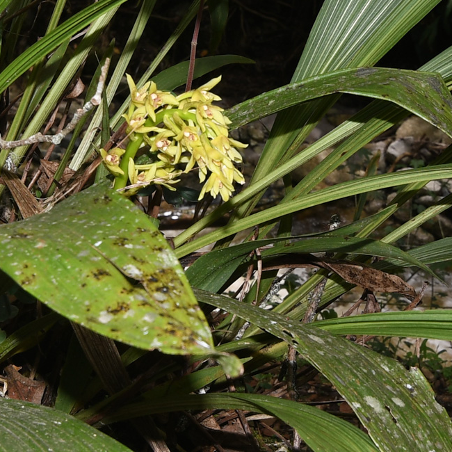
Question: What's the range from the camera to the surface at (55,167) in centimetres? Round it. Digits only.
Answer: 108

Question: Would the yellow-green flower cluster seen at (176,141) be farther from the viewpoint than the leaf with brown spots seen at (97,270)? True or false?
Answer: true

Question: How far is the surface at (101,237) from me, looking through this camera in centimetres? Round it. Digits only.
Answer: 60

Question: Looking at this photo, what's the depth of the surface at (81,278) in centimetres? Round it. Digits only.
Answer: 57

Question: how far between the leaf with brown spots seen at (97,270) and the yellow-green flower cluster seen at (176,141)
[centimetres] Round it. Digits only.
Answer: 24

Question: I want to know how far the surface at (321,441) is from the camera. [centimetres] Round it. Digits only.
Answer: 71

